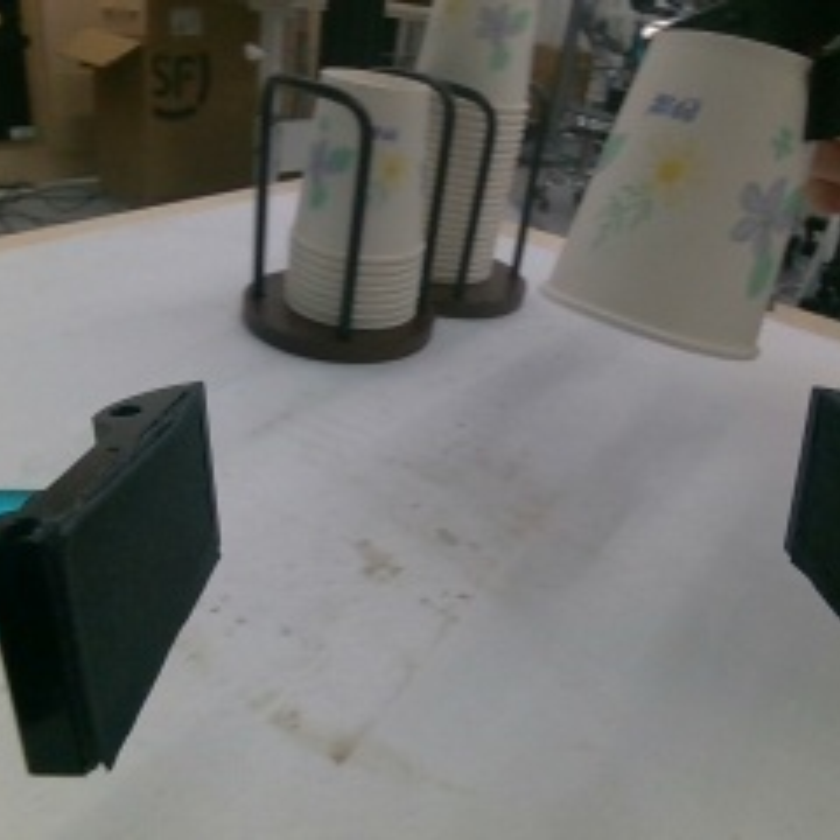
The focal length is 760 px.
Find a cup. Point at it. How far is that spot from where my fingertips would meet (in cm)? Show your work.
Where the fingertips would meet: at (498, 470), depth ≈ 11.4 cm
Cup: at (687, 211), depth ≈ 20.8 cm
Ahead = object depth − fingertip depth = 20.8 − 11.4 = 9.4 cm
Right of the fingertips ≈ 6.0 cm
Down from the fingertips ≈ -6.5 cm
Distance = √(ahead² + right² + down²) = √(9.4² + 6.0² + (-6.5)²) = 12.9 cm
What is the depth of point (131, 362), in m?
0.36
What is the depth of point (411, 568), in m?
0.26
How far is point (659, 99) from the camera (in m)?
0.21
